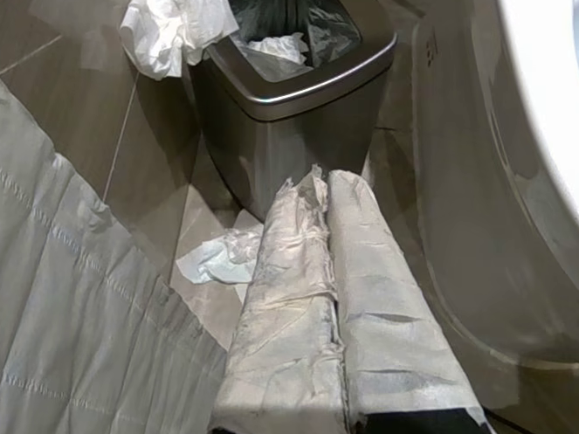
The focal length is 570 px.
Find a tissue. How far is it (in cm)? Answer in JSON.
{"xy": [179, 18], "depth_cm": 53.7}
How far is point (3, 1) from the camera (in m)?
0.317
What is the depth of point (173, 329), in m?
0.347
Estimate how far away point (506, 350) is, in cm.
69.8
